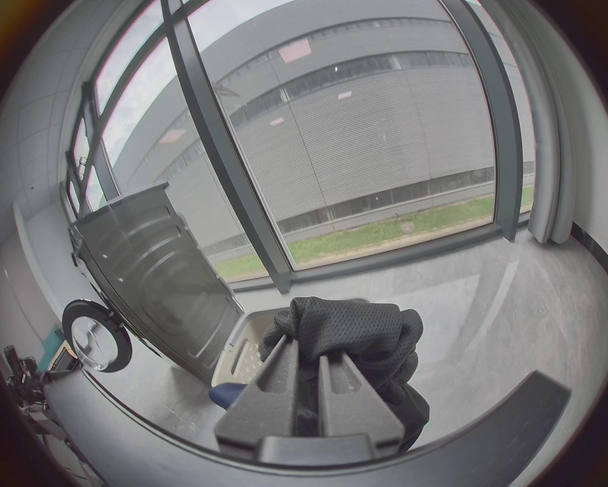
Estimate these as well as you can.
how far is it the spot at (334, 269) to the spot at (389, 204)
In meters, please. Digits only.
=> 0.492
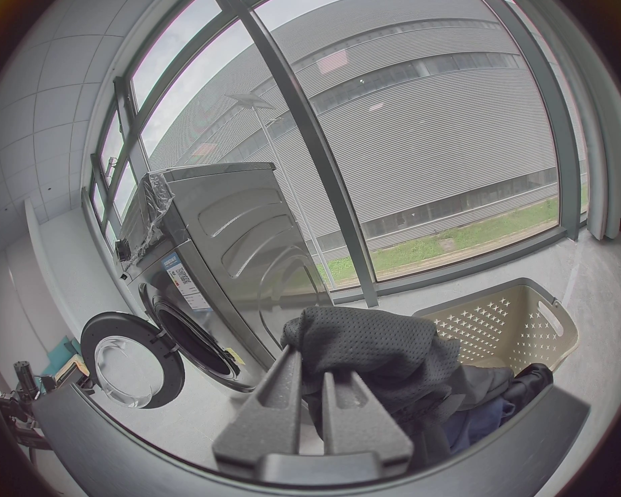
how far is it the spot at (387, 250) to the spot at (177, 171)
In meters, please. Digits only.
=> 0.993
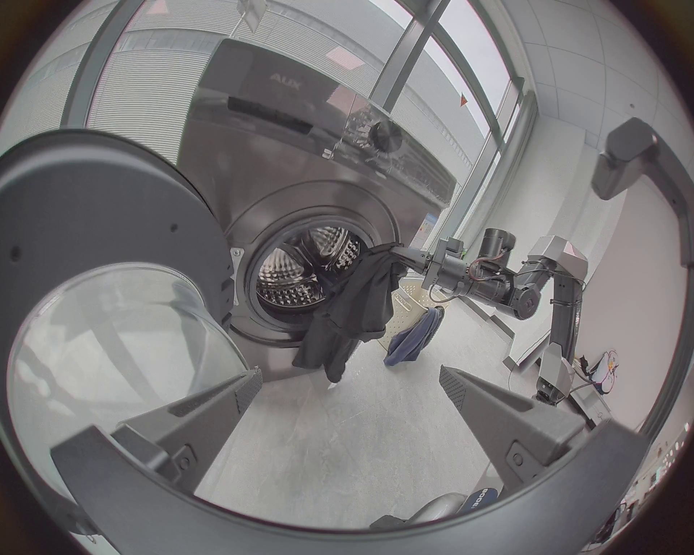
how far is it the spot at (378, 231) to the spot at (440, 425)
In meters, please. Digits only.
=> 0.919
